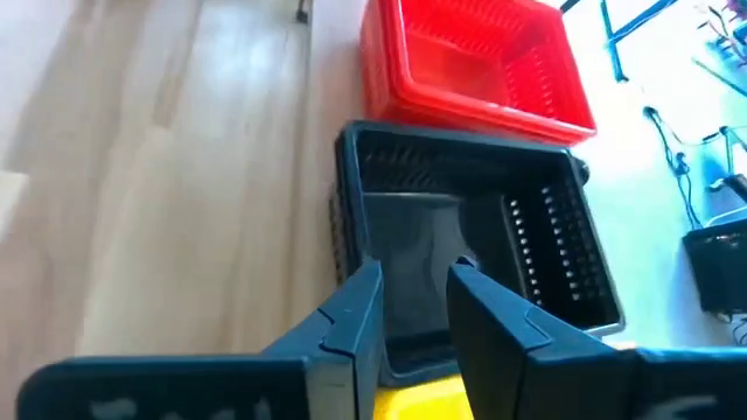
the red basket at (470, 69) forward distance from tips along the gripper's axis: 329 millimeters.
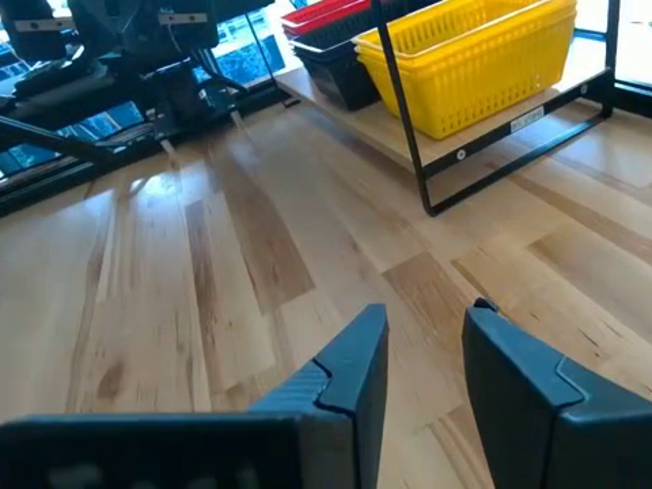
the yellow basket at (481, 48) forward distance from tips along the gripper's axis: 248 millimeters.
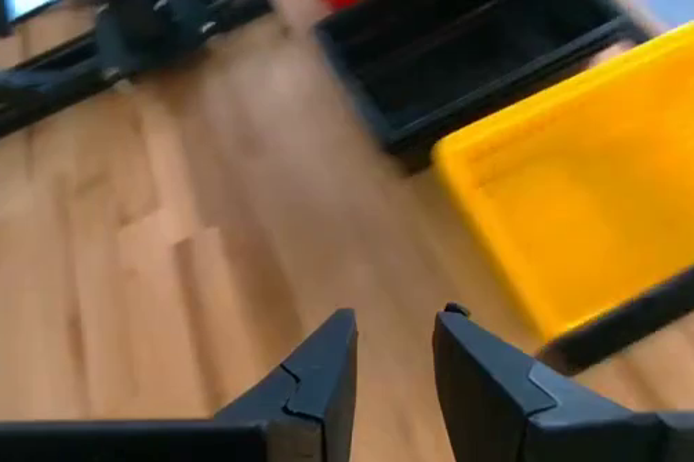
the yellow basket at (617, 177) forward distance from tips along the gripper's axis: 197 millimeters.
